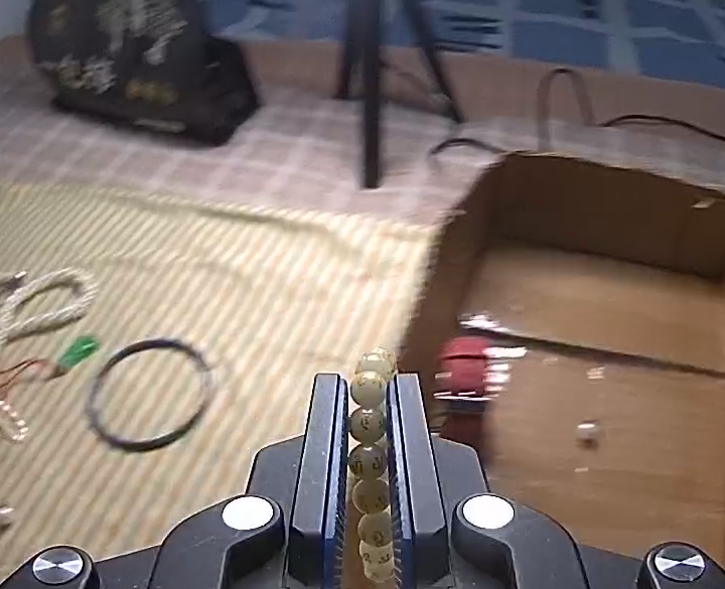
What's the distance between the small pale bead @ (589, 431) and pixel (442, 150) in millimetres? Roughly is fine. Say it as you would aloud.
two hundred fifty-eight millimetres
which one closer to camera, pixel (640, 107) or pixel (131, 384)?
pixel (131, 384)
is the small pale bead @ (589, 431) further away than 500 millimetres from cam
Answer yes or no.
no
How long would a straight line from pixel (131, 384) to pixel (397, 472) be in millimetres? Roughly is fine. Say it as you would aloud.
two hundred sixty-seven millimetres
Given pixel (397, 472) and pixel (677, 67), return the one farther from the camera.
pixel (677, 67)
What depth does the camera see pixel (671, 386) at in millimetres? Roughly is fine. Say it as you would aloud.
two hundred ninety-seven millimetres
